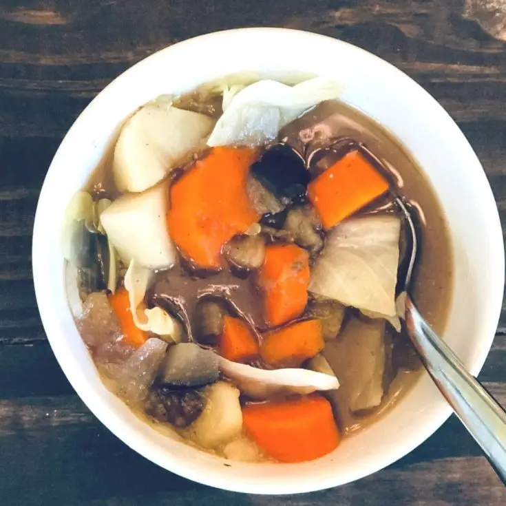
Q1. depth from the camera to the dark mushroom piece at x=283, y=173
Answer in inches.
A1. 13.4 inches.

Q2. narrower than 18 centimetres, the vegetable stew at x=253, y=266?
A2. Yep.

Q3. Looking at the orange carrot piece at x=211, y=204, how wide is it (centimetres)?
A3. 2.9 centimetres.

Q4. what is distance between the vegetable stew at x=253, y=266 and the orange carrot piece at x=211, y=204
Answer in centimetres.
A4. 2.7 centimetres.

